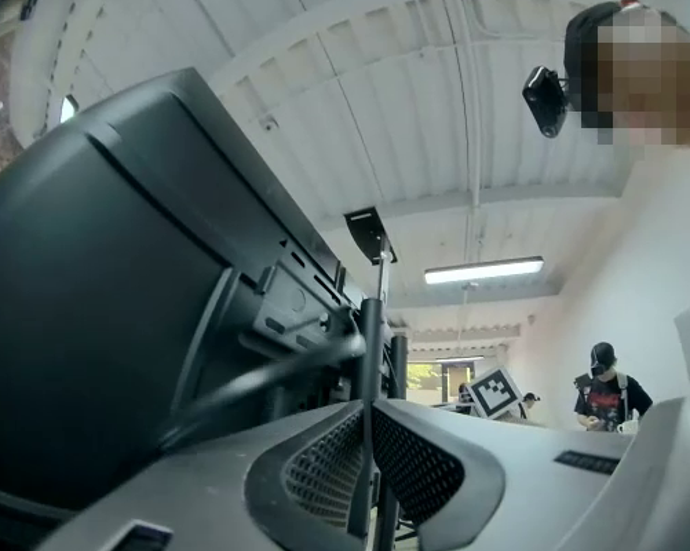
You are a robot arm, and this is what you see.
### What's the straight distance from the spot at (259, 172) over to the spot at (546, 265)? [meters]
Approximately 3.28 m.

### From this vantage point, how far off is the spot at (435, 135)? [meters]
Approximately 1.28 m.

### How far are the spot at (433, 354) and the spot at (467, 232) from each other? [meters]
Approximately 3.42 m.

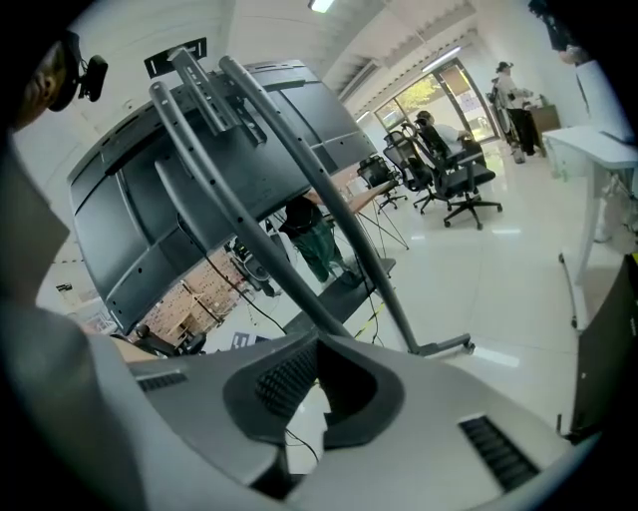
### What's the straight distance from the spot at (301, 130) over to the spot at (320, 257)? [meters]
Approximately 1.14 m.

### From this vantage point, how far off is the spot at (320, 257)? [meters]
Approximately 1.48 m.

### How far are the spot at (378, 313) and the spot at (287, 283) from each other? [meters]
Approximately 1.09 m.

